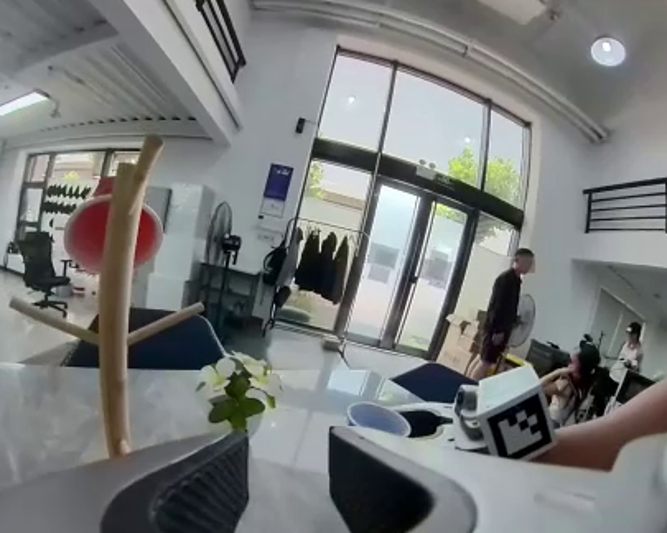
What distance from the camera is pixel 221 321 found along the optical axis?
2.51 m

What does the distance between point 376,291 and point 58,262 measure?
469.8 centimetres

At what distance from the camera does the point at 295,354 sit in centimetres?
265.8

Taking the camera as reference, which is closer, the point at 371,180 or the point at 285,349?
the point at 285,349

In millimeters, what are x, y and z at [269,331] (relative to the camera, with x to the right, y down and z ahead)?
(-844, 858, 3125)

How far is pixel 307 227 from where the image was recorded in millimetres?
3204

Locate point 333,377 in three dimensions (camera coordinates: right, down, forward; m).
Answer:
(0.007, 0.313, 0.660)

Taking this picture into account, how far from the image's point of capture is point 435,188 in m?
3.66

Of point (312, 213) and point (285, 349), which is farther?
point (312, 213)

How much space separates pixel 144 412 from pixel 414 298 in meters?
3.78

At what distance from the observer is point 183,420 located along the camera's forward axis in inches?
12.15

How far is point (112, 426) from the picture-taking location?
0.397 ft

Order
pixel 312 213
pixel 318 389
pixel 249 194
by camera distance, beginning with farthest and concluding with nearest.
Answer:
pixel 312 213 > pixel 249 194 > pixel 318 389

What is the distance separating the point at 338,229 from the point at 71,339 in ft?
11.16

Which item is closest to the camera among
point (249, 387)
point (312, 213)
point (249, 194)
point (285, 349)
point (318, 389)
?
point (249, 387)

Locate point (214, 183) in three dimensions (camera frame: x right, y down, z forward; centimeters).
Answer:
(-152.2, -115.1, 303.2)

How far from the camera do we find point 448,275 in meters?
3.80

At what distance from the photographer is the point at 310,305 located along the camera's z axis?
3.58 m

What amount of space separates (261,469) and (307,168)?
335.4 cm

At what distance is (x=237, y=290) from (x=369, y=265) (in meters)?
1.87

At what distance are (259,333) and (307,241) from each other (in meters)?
1.32

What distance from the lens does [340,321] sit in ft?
11.69

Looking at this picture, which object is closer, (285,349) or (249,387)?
(249,387)
